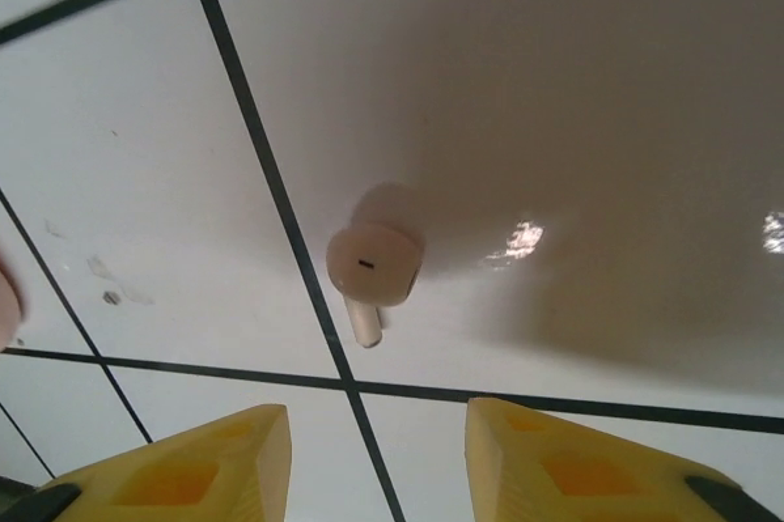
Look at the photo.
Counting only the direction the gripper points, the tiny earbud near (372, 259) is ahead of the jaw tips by 2.0 centimetres.
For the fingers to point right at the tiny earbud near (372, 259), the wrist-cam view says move up.
